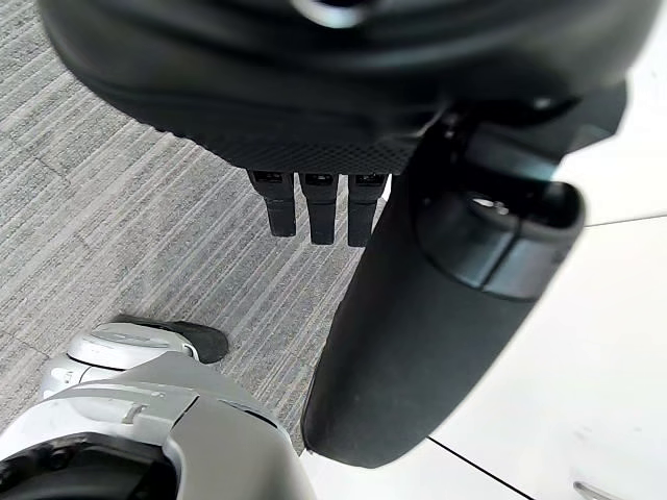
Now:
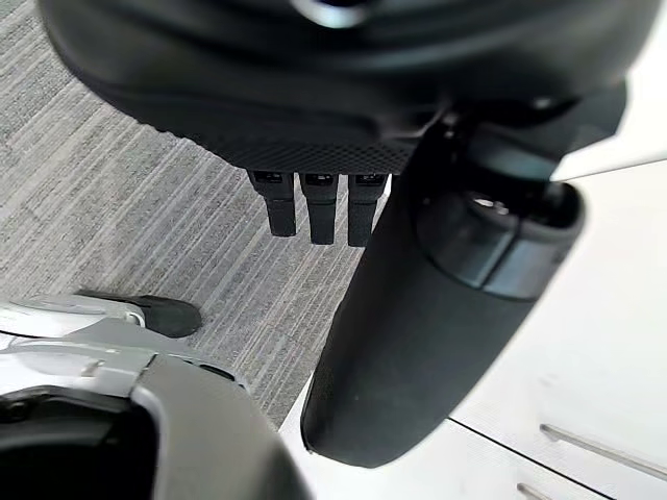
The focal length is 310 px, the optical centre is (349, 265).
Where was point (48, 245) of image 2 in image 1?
[94, 271]
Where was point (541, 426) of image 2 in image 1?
[575, 484]
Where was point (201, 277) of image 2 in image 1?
[231, 305]
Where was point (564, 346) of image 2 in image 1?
[598, 398]
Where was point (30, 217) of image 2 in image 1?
[81, 244]
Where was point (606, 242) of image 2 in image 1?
[639, 291]
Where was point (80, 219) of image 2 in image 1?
[126, 248]
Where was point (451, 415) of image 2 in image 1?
[479, 463]
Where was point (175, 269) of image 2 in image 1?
[208, 296]
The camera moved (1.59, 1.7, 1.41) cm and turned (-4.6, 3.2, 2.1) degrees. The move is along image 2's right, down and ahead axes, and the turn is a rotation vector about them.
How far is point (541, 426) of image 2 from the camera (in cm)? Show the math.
In image 1: (575, 484)
Lens distortion: small
With the camera's turn undone = (575, 484) rotated by (4.6, -3.2, -2.1) degrees = (546, 434)
Parallax in y = 434 − 426 = 8 px, too small to triangulate
Estimated depth ≈ 32.5 cm
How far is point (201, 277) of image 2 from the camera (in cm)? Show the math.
In image 1: (231, 305)
Lens distortion: small
With the camera's turn undone = (231, 305) rotated by (4.6, -3.2, -2.1) degrees = (213, 285)
Parallax in x = 213 − 201 = 12 px
Pixels from centre = 213 − 349 = -136 px
Depth = (focal length × move right − pixels from centre × move ahead) / parallax = (310 × 1.59 − (-136) × 1.41) / 12 = (492.9 − (-191.76)) / 12 = 684.66 / 12 = 57.1 cm
